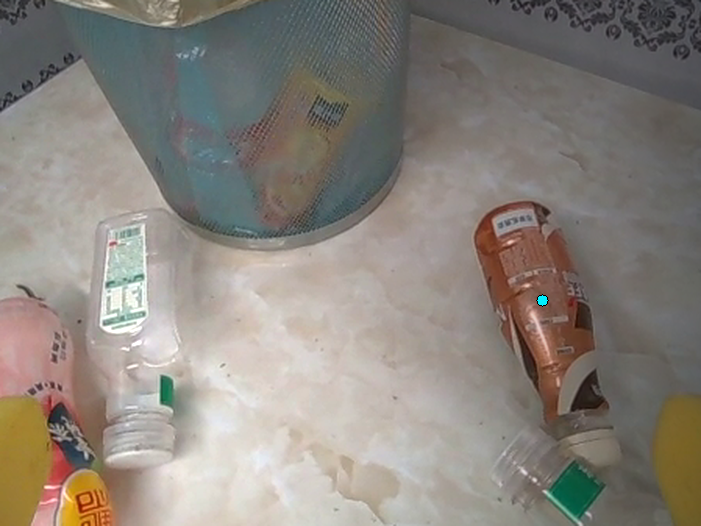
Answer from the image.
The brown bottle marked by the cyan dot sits 30.1 cm from the gripper's fingertips.
